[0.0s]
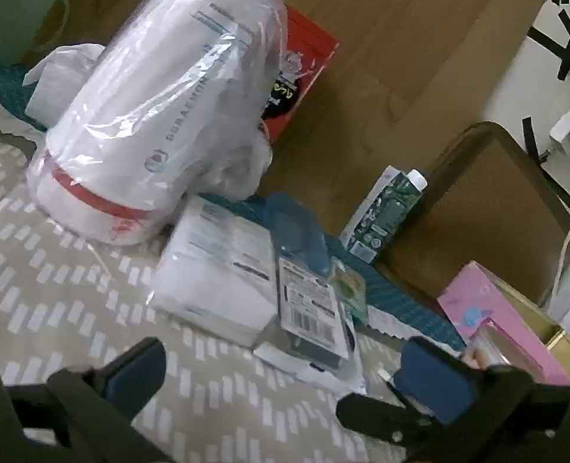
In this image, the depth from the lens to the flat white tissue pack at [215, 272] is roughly 8.1 inches.
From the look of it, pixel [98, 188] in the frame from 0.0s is 8.4 inches from the camera.
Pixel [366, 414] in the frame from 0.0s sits 7.6 inches from the camera.
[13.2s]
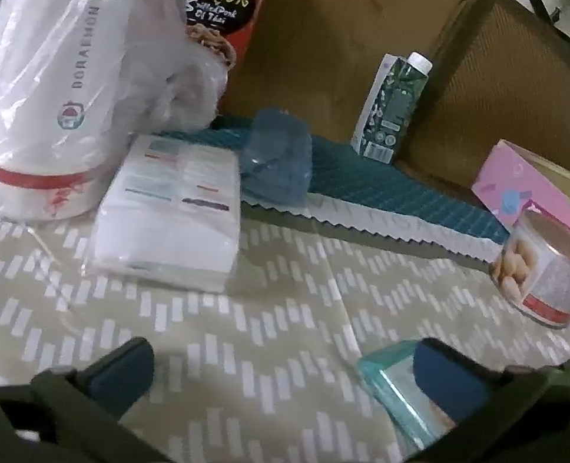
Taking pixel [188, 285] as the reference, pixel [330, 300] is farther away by 1.3 inches.
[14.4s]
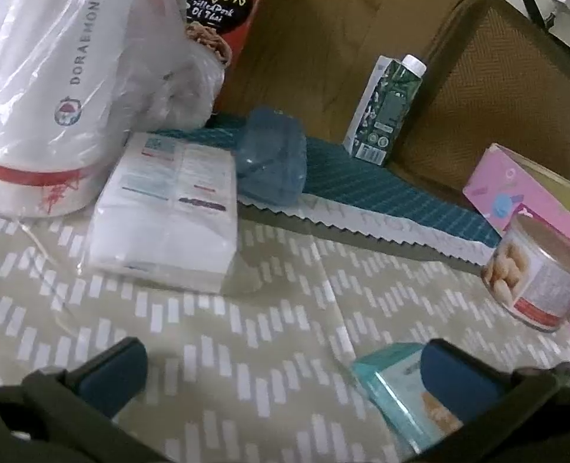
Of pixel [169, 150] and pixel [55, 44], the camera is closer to pixel [55, 44].
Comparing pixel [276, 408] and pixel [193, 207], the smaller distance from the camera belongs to pixel [276, 408].
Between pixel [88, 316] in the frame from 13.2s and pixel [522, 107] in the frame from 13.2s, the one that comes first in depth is pixel [88, 316] in the frame from 13.2s.
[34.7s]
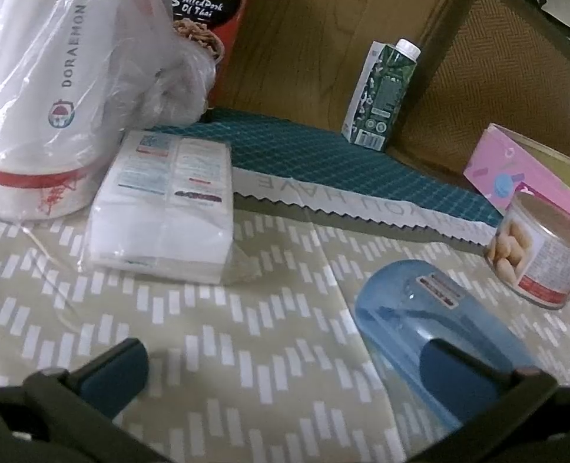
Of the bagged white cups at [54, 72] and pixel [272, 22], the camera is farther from pixel [272, 22].
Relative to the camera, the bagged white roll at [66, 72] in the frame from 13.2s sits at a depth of 6.5 inches.
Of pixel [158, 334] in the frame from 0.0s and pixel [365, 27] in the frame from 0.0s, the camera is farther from pixel [365, 27] in the frame from 0.0s.
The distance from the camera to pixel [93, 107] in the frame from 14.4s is 7.2 inches.
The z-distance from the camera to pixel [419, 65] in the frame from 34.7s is 19.7 inches.
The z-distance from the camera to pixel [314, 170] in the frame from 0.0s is 22.2 inches.
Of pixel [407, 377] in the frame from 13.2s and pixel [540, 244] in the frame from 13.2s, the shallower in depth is pixel [407, 377] in the frame from 13.2s.
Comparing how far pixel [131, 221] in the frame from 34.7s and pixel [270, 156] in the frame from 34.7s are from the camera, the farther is pixel [270, 156] in the frame from 34.7s.
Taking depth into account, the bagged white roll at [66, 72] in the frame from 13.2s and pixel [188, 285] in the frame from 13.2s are 4.2 inches apart.
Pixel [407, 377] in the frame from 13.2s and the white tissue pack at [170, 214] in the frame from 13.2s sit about 4.6 inches from each other.
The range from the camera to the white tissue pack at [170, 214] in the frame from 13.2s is 6.7 inches.
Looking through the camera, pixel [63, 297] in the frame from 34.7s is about 6.5 inches away.
